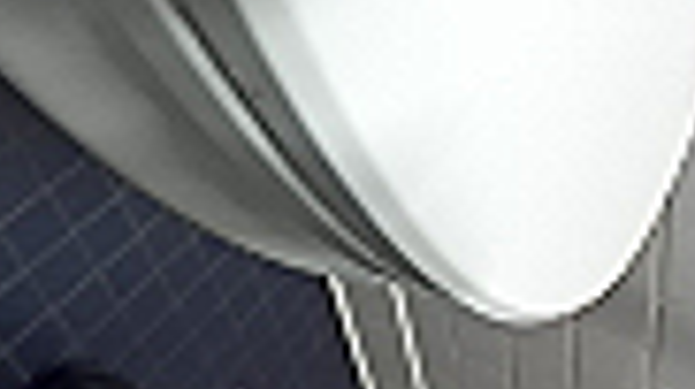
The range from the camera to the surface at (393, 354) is 1004mm.
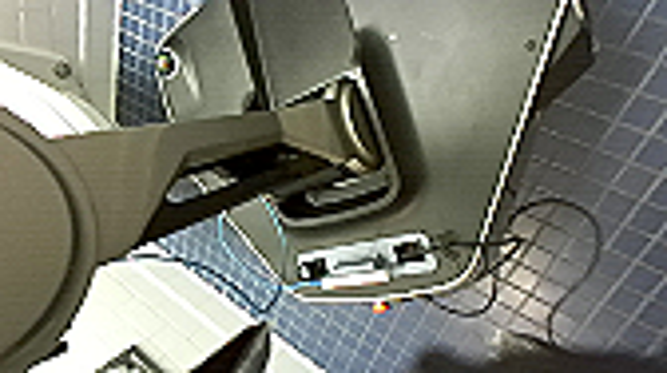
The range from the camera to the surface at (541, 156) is 652mm.
